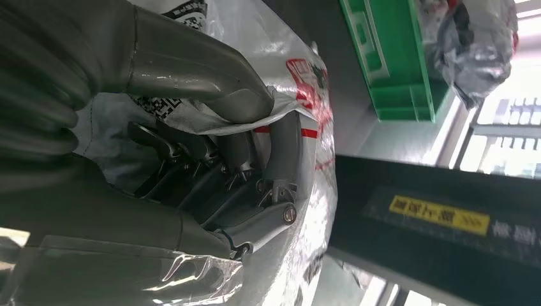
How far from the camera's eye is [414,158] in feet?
2.27

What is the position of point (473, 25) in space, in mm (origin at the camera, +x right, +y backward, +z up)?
(329, -438, 211)

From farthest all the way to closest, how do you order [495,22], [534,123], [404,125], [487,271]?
[534,123], [404,125], [495,22], [487,271]

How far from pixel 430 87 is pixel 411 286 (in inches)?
15.81

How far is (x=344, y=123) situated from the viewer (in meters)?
0.47

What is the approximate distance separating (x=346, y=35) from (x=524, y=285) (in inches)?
15.75

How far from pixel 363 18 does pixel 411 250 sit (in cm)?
36.8

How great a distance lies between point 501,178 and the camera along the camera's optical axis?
276mm

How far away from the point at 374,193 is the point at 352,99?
0.20 metres

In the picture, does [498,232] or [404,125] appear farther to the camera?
[404,125]

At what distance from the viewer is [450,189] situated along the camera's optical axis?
29.5 centimetres

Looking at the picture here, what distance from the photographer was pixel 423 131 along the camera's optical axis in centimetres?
70.6

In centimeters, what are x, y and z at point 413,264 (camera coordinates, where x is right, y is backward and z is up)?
(14.0, -26.5, -10.5)

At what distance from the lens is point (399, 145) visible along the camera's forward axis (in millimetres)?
623

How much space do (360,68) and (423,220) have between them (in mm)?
310

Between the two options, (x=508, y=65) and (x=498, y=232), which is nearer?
(x=498, y=232)

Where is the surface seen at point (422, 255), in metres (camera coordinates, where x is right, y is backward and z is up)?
(0.149, -0.265, -0.097)

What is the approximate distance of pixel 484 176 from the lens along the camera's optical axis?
0.938ft

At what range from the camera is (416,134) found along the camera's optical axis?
0.68m

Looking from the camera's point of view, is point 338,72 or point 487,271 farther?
point 338,72

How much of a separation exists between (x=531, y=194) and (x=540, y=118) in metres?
3.14

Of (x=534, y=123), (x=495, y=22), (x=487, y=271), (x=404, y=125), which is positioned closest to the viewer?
(x=487, y=271)

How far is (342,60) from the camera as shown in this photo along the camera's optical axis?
46.0 cm
